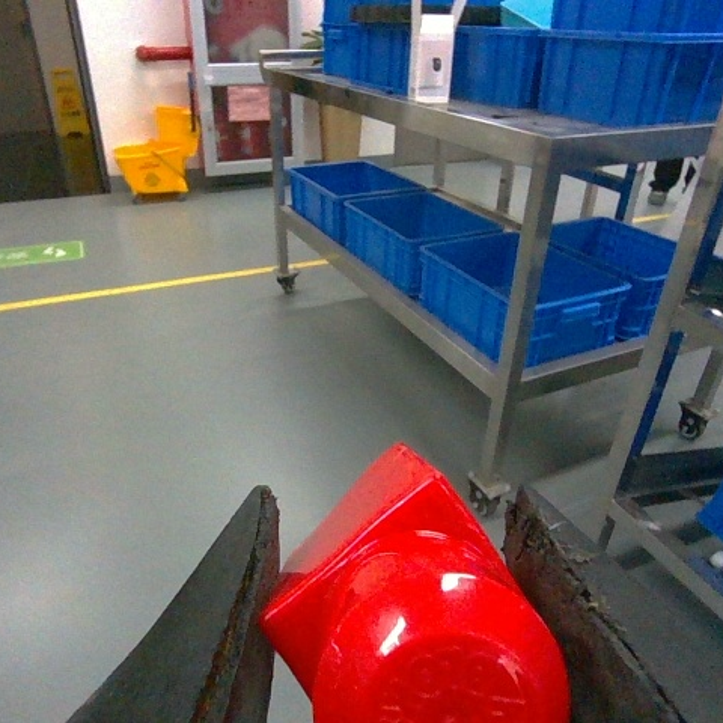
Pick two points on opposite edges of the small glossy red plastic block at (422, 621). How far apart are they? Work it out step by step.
True size ≈ 2.9 cm
Edge pixels: (309, 695), (505, 567)
Size in pixels = √((505 − 309)² + (695 − 567)²) = 234 px
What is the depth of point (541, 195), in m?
1.077
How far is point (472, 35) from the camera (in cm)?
150.7
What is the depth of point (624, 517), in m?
1.158
